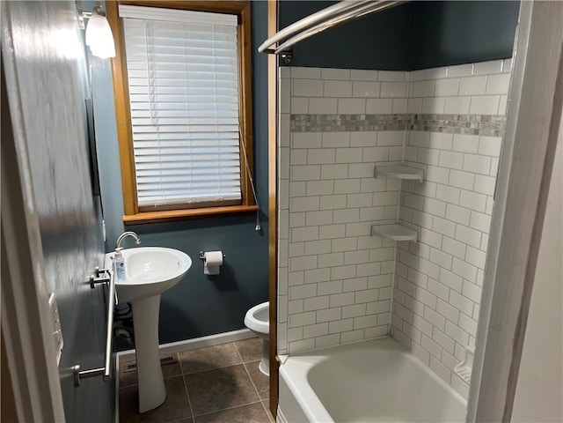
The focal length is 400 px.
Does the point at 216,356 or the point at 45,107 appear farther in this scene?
the point at 216,356

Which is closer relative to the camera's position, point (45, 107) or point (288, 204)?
point (45, 107)

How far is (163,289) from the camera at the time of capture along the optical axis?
7.06 ft

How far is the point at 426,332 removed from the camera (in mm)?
2004

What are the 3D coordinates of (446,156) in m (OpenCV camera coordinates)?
(0.73, -0.24, 1.78)

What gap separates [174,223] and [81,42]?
1210 mm

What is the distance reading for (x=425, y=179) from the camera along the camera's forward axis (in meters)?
1.92

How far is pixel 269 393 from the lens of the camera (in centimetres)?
240

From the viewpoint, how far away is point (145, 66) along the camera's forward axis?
2.53 metres

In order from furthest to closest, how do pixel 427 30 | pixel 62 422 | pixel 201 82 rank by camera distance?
pixel 201 82 → pixel 427 30 → pixel 62 422

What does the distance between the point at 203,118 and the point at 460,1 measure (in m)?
1.67

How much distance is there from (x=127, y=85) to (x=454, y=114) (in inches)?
75.3

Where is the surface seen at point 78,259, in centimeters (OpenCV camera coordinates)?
(-56, 13, 110)

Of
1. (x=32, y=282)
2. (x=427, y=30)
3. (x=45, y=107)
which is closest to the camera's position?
(x=32, y=282)

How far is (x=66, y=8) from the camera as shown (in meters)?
1.29

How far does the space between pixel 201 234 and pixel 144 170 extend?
58 cm

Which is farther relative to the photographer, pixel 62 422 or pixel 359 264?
pixel 359 264

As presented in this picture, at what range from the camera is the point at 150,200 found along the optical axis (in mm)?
2734

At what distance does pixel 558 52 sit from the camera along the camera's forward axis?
1.39ft

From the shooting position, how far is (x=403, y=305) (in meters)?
2.18

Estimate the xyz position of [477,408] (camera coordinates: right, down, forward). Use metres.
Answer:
(0.27, 0.27, 0.56)

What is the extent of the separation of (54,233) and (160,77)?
80.6 inches

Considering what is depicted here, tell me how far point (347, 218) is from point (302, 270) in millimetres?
352
